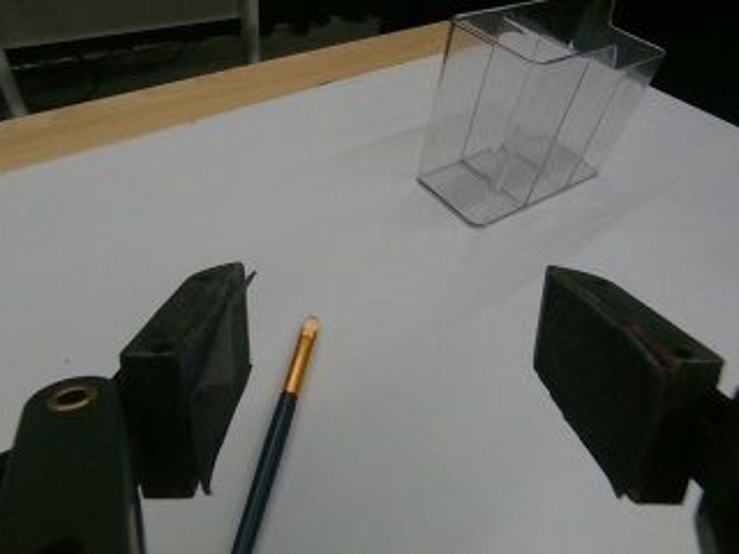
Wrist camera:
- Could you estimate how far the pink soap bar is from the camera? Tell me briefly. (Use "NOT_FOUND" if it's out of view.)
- NOT_FOUND
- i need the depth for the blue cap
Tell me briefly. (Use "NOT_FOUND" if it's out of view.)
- NOT_FOUND
